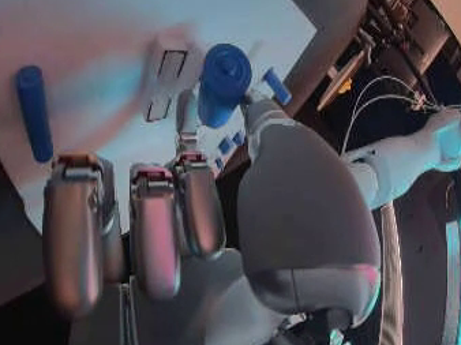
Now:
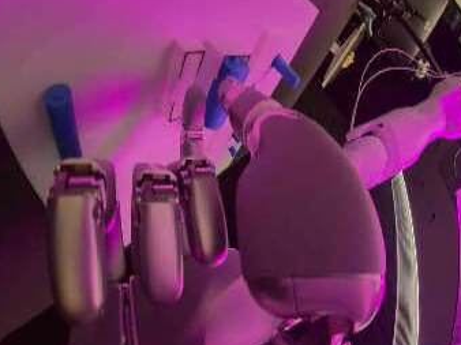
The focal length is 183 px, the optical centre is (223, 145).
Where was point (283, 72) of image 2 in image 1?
[275, 88]
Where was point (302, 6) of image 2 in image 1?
[299, 22]
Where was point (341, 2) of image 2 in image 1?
[341, 24]
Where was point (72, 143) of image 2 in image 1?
[42, 127]
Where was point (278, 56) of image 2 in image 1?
[271, 71]
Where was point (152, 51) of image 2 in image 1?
[133, 45]
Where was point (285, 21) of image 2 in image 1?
[280, 35]
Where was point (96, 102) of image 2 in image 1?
[72, 90]
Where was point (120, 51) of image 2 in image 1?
[99, 41]
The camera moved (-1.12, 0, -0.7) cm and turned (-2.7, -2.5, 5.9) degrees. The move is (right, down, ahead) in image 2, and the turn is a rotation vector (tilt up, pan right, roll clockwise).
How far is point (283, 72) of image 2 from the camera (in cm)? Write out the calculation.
Match in image 1: (275, 88)
Lens distortion: too large to triangulate
Depth ≈ 23.7 cm
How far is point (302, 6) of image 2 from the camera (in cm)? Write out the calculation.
Match in image 1: (299, 22)
Lens distortion: too large to triangulate
Depth ≈ 21.0 cm
